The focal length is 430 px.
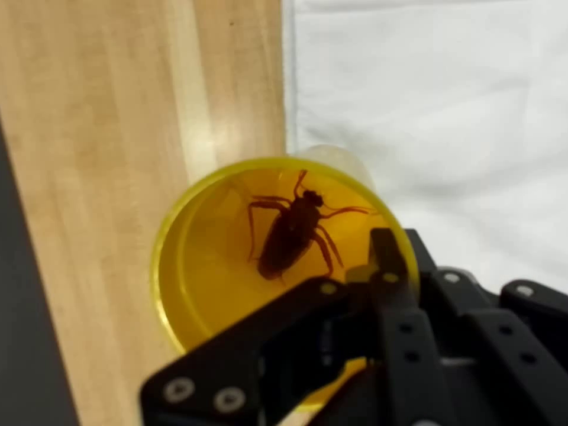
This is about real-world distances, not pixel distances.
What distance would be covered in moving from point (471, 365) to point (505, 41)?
8.88 inches

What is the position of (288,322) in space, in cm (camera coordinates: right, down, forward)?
(0.1, 2.7, 10.6)

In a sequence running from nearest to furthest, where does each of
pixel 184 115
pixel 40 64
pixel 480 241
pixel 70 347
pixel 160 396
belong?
1. pixel 160 396
2. pixel 480 241
3. pixel 184 115
4. pixel 40 64
5. pixel 70 347

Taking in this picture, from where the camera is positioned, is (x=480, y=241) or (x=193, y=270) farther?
(x=480, y=241)

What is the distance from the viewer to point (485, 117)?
264 millimetres

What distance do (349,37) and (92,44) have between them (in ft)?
0.675

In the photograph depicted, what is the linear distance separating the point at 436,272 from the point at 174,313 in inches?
3.70

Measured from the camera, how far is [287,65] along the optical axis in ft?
0.992

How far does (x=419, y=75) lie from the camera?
27.1 centimetres

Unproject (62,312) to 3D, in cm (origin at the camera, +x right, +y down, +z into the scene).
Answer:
(-21.5, 9.8, 44.5)

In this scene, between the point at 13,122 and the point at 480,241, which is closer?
the point at 480,241

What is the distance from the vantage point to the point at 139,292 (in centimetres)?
40.5

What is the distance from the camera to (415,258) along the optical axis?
13.0cm

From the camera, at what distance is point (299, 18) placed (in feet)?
0.945

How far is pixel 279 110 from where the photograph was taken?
0.314 meters

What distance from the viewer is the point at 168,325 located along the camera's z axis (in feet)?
0.517

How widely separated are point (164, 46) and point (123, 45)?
1.39 inches

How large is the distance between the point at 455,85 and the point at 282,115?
0.393ft

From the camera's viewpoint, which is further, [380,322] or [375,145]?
[375,145]

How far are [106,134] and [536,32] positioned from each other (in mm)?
323

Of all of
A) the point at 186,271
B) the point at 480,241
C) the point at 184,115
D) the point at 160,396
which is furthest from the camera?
the point at 184,115

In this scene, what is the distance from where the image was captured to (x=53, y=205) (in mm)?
411

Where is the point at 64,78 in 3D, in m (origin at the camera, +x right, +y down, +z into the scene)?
(-0.178, -0.110, 0.371)
